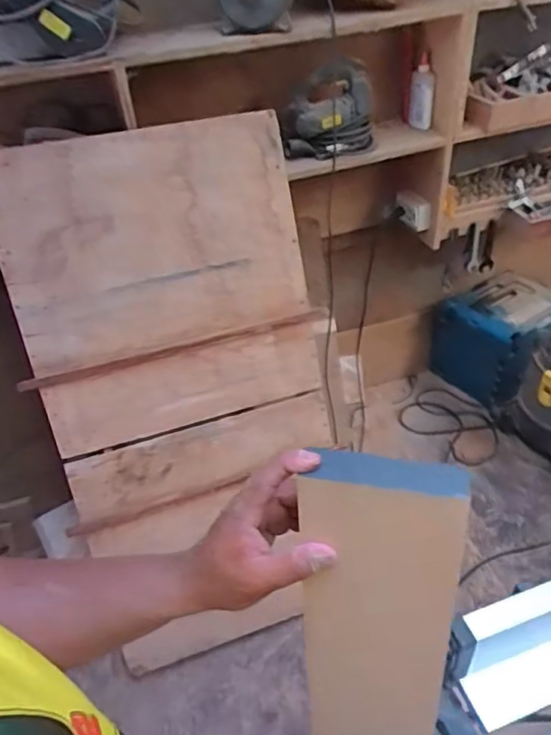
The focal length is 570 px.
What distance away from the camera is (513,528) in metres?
1.590

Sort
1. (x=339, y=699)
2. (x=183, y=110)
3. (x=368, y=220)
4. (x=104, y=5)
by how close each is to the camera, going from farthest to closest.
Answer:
1. (x=368, y=220)
2. (x=183, y=110)
3. (x=104, y=5)
4. (x=339, y=699)

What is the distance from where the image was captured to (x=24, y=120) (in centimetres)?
116.4

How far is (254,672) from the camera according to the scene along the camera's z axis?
140.2 cm

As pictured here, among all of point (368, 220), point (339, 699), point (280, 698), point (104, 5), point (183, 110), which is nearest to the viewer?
point (339, 699)

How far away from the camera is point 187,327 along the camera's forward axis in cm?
120.5

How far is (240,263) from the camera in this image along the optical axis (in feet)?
3.924

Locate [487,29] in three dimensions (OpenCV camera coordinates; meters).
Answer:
(0.463, -0.737, 1.233)

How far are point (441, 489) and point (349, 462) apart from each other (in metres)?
0.060

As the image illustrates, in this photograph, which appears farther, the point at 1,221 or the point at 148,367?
the point at 148,367

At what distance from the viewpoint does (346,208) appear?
5.068 feet

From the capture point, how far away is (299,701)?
1346mm

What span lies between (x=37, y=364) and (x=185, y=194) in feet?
1.506

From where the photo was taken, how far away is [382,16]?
3.714 feet

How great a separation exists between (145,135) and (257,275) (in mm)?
348

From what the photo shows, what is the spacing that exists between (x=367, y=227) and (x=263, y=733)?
4.374 feet

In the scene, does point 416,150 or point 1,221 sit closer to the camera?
point 1,221

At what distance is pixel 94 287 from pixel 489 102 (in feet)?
3.344

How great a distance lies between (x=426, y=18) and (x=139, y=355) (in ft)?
2.987

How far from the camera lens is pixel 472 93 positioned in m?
1.319

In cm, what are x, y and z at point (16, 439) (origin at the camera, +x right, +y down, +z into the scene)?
(-67.8, 18.9, 148.2)

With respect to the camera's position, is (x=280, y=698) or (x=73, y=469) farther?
(x=280, y=698)

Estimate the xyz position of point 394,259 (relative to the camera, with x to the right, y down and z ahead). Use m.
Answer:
(0.376, -0.343, 1.792)
